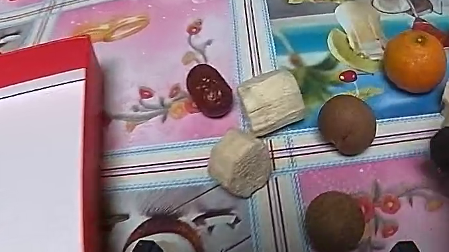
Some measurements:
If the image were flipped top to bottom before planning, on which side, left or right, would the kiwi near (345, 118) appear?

right

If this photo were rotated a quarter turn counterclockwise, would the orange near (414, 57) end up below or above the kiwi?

above

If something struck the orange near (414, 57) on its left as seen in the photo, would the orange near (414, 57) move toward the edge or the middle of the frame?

the edge

